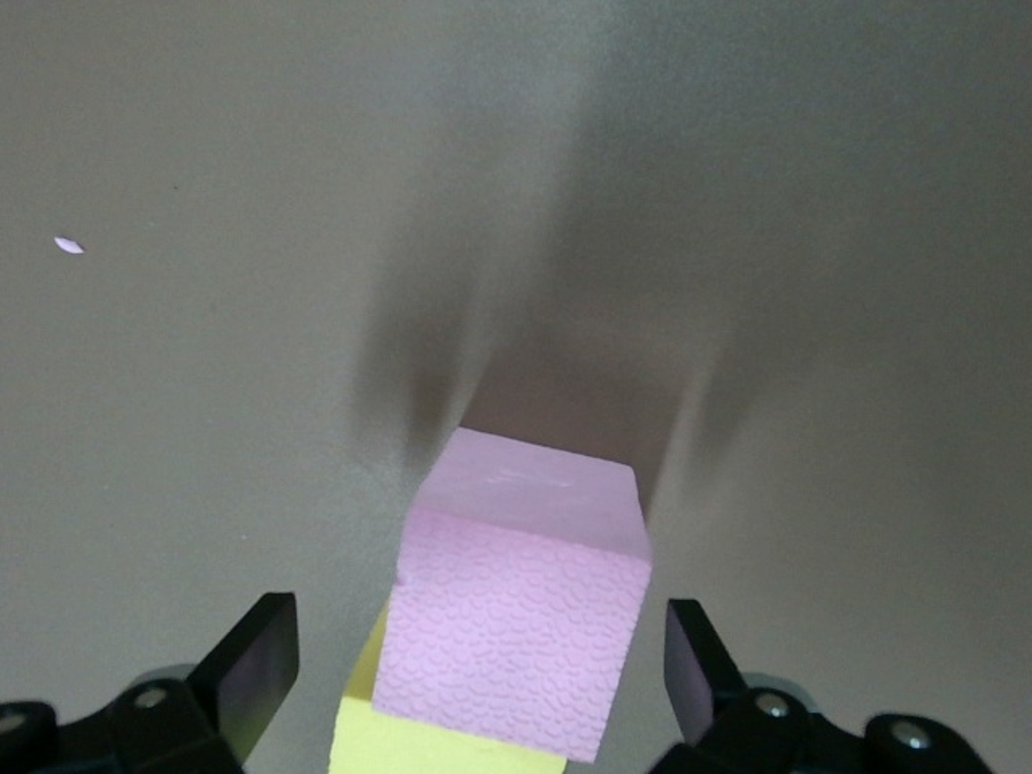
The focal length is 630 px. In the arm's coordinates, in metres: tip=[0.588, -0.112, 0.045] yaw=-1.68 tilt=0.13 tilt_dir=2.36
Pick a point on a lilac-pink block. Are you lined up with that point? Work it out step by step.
Lilac-pink block: pixel (524, 563)
Where the gripper would land: (481, 630)
Offset right in the picture ≈ 0.012 m
Offset up in the picture ≈ 0.024 m
Picture right, in the arm's axes = (cos(yaw), sin(yaw)) = (cos(-1.68), sin(-1.68)) = (-0.109, -0.994)
Picture up, in the arm's axes = (-sin(yaw), cos(yaw)) = (0.994, -0.109)
Move = offset right × picture right + offset up × picture up = 0.012 × (-0.109, -0.994) + 0.024 × (0.994, -0.109) = (0.023, -0.015) m
Goal = tip + move = (0.588, -0.112) + (0.023, -0.015) = (0.611, -0.127) m
Length of the move = √(0.023² + (-0.015)²) = 0.027 m
Lined up (within 0.02 m)? 0.027 ≥ 0.02, so no
